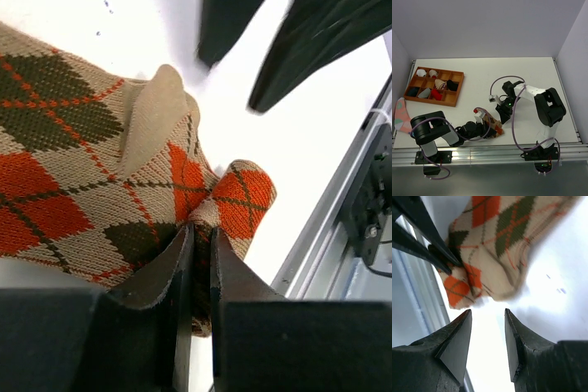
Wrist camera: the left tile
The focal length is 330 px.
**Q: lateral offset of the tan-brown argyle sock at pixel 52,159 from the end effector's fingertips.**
left by 5.2 centimeters

